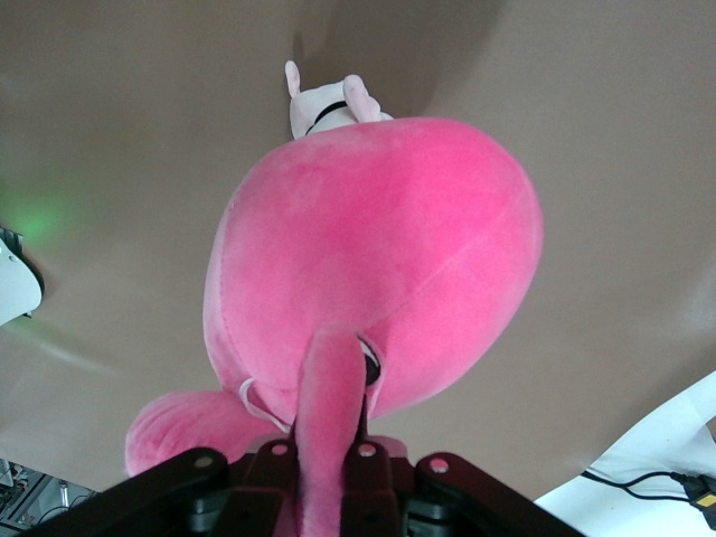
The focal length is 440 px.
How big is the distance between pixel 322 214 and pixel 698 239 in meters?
0.476

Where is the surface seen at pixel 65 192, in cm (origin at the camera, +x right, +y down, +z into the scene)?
(-40.0, -10.9, 58.1)

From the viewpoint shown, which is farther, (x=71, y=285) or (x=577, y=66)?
(x=71, y=285)

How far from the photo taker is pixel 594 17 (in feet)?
1.237

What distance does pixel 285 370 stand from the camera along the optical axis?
180mm

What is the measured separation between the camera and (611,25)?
0.378m

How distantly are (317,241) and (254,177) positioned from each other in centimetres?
9.0

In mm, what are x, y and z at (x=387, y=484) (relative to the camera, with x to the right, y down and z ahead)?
(6, 50, 103)

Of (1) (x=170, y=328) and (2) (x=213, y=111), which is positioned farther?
(1) (x=170, y=328)

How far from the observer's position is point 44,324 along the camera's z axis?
29.34 inches

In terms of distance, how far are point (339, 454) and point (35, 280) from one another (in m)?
0.736

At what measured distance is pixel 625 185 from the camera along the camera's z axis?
1.495ft

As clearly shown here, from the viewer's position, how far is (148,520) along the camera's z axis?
94mm

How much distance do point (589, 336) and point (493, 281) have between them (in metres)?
0.441

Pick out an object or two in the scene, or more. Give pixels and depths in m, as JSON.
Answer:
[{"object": "ear", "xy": [327, 414], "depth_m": 0.122}, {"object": "small pale plush", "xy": [327, 106], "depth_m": 0.398}]

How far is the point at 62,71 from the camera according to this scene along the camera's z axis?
1.604ft

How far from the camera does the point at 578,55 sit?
39.6 cm

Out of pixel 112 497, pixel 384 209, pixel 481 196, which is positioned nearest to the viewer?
pixel 112 497
